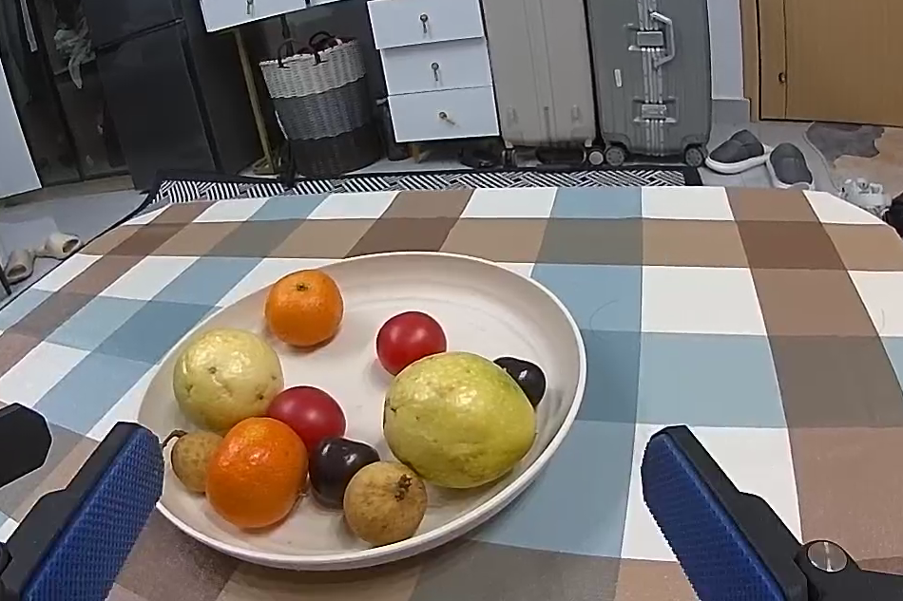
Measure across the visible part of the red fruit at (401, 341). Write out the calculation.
Physical size ≈ 3.1 cm
Edge pixels: (377, 353), (439, 324)
Apparent size = √((439 - 377)² + (353 - 324)²) = 68 px
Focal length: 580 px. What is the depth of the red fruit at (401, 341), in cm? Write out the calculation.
Distance from the camera = focal length · physical size / apparent size = 580 · 3.1 / 68 = 26.4 cm
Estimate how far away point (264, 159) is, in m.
2.506
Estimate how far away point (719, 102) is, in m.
2.075
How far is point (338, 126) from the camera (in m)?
2.090
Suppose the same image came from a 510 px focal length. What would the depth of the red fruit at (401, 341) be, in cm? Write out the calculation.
Distance from the camera = focal length · physical size / apparent size = 510 · 3.1 / 68 = 23.2 cm
